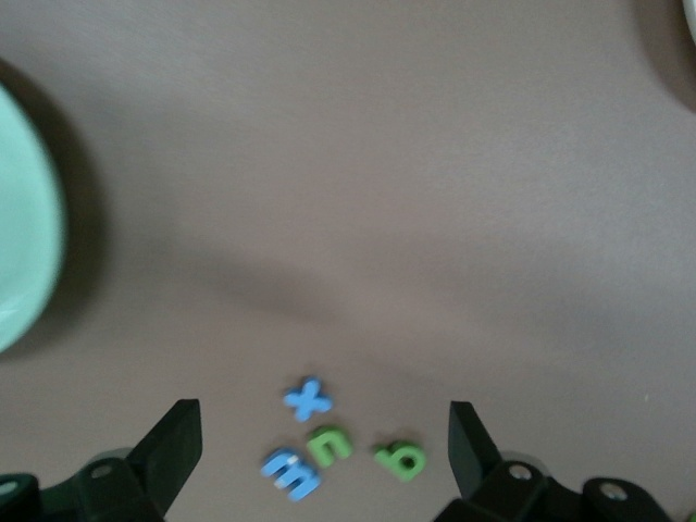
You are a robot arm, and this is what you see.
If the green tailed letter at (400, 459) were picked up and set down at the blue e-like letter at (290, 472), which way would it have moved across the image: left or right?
left
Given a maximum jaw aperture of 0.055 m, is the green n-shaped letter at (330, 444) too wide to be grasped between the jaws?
no
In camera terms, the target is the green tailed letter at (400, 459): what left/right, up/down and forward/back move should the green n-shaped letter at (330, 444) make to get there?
right by 0.049 m, down by 0.012 m, forward by 0.002 m
